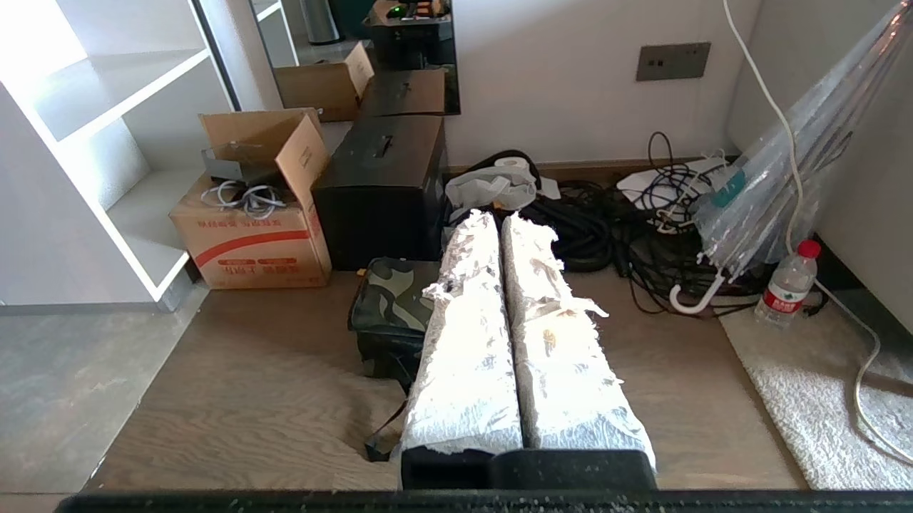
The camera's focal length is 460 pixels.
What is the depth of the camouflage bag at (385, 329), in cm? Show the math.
Physical span ≈ 23.7 cm
Edges: (374, 376), (403, 260)
Span in the image = sqrt((403 - 374)^2 + (376 - 260)^2) = 120 px
Depth = focal length * physical span / span in the image = 460 * 23.7 / 120 = 90.8 cm
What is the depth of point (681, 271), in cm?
109.4
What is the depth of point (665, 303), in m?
1.029
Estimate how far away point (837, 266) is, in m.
1.050
